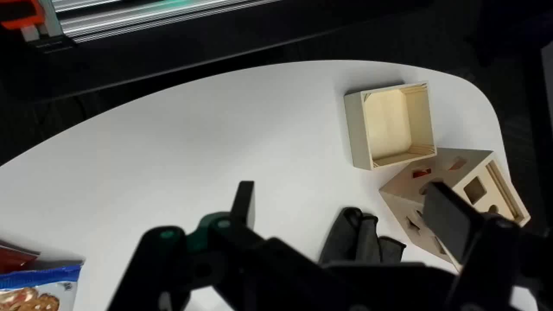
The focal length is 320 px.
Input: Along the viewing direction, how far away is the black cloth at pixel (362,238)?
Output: approx. 564 millimetres
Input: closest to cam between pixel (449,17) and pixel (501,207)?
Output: pixel (501,207)
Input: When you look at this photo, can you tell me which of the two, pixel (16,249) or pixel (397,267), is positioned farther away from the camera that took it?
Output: pixel (16,249)
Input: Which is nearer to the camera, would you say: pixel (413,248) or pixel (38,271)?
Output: pixel (38,271)
